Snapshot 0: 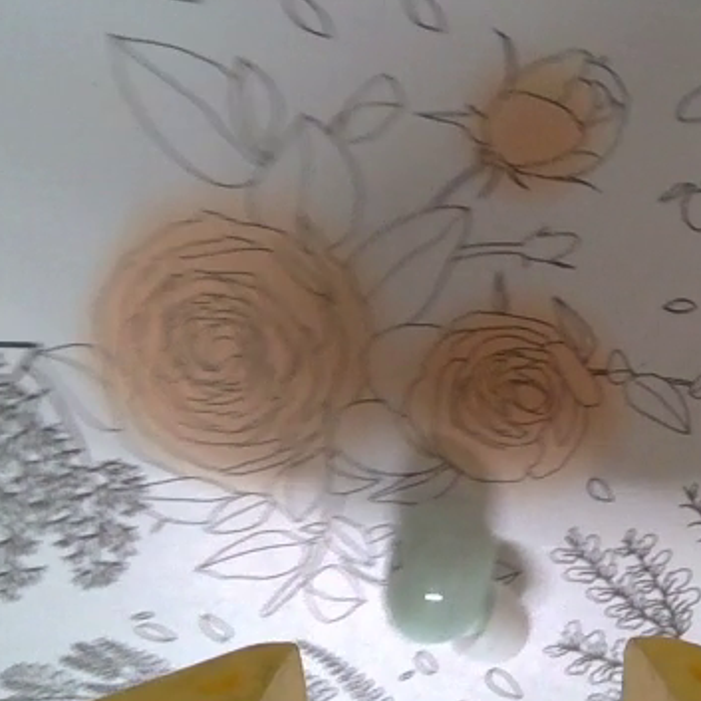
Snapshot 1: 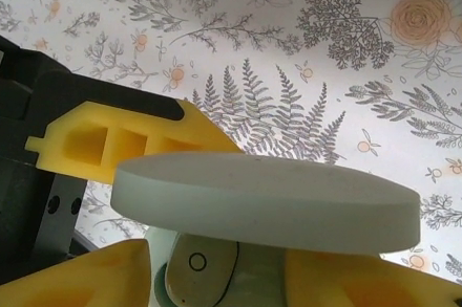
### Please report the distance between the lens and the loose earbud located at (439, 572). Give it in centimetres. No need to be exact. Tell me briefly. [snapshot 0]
The distance between the lens and the loose earbud located at (439, 572) is 12 centimetres.

